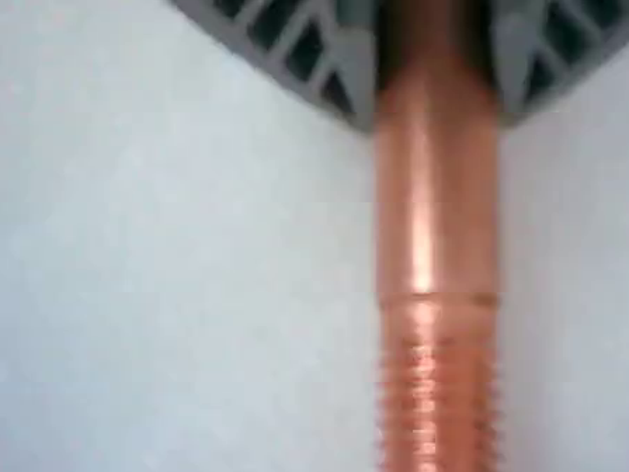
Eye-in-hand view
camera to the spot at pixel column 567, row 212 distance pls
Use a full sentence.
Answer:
The distance from the camera to the spot at pixel column 567, row 212 is 12.0 cm.
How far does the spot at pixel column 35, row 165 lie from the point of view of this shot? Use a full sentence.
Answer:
The spot at pixel column 35, row 165 appears at a camera distance of 11.3 cm.
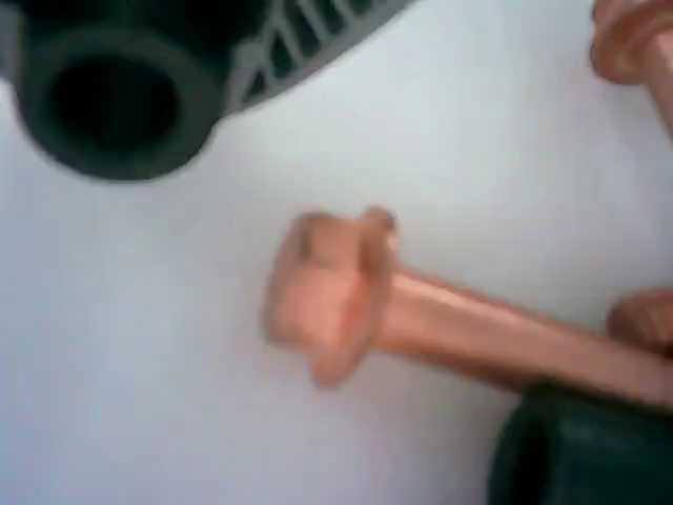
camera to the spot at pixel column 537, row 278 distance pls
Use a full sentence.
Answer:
The distance from the camera to the spot at pixel column 537, row 278 is 15.1 cm.
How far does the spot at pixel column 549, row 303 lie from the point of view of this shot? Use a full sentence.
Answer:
The spot at pixel column 549, row 303 appears at a camera distance of 15.3 cm.
